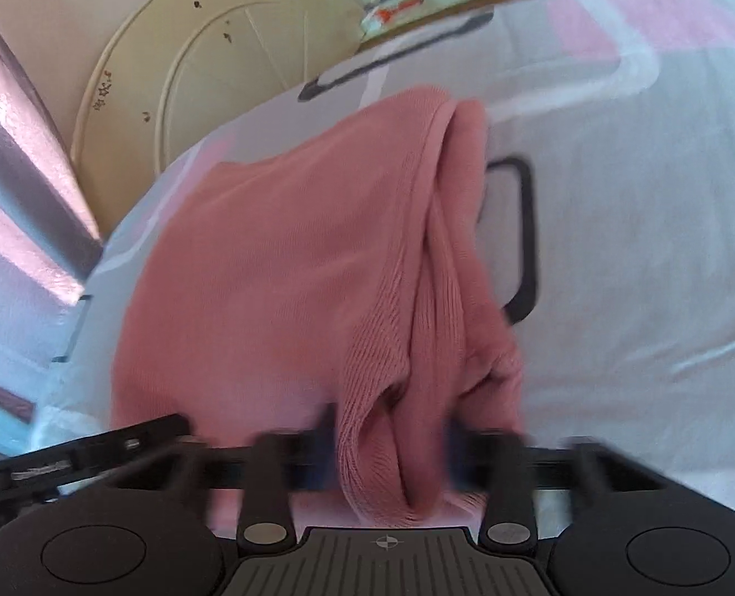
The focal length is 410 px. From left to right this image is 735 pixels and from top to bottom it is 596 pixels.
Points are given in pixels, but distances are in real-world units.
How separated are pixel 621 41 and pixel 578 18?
0.225 feet

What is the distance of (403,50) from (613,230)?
340mm

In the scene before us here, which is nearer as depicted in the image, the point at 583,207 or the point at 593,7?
the point at 583,207

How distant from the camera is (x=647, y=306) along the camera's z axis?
129mm

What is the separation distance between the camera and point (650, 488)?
0.060 m

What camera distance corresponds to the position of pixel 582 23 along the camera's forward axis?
9.84 inches

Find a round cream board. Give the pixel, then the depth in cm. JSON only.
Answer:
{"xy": [211, 68], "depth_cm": 103.3}

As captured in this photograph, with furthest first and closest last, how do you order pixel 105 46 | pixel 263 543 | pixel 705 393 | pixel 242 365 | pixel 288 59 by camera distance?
pixel 288 59, pixel 105 46, pixel 242 365, pixel 705 393, pixel 263 543

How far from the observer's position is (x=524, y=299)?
0.524 feet

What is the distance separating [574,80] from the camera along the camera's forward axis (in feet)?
0.716

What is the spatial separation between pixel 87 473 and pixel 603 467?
193 mm

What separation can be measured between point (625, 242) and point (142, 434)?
218 millimetres

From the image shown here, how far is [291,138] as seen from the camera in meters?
0.400

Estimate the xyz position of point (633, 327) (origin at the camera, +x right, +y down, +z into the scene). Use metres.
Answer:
(0.096, 0.010, 0.128)

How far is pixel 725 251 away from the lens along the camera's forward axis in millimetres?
117

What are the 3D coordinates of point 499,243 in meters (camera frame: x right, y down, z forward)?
(0.061, -0.026, 0.183)

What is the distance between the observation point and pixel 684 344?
11.3 cm

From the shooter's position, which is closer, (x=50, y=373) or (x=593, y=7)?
(x=593, y=7)
